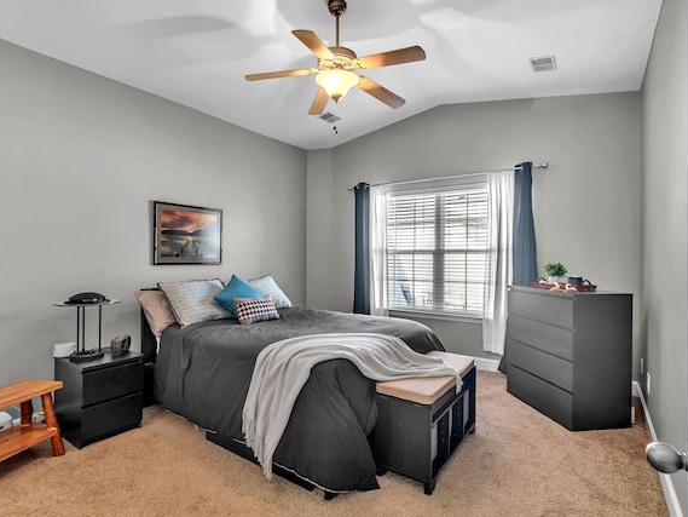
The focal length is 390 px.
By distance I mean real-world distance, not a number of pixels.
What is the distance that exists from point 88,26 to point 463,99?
11.1ft

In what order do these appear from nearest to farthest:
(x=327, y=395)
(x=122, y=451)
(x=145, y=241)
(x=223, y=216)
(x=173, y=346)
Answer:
(x=327, y=395)
(x=122, y=451)
(x=173, y=346)
(x=145, y=241)
(x=223, y=216)

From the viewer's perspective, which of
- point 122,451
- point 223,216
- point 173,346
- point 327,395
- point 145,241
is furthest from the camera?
point 223,216

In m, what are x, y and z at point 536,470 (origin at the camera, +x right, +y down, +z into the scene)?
(1.13, 1.24, 2.32)

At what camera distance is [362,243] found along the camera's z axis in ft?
16.1

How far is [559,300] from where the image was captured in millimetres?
2974

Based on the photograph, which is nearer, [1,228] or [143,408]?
[1,228]

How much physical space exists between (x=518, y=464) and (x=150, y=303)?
9.65 ft

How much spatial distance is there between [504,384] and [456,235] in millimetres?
1629

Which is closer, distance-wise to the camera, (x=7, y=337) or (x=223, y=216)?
(x=7, y=337)

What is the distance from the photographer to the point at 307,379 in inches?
81.9

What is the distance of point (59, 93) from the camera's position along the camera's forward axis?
9.72ft

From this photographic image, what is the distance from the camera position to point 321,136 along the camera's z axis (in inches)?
195

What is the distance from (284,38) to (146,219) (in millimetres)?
1977

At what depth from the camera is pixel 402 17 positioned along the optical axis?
2.63 metres

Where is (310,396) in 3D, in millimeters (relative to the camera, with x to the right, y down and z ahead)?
(-179, 725, 2060)

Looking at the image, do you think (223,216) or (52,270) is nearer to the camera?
(52,270)

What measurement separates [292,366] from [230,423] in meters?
0.66

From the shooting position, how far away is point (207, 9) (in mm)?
2469

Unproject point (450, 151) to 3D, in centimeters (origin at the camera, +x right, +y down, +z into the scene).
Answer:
(119, -119, 441)

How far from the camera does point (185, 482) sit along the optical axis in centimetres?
216

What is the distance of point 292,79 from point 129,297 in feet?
7.89

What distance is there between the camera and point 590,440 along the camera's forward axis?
2702mm
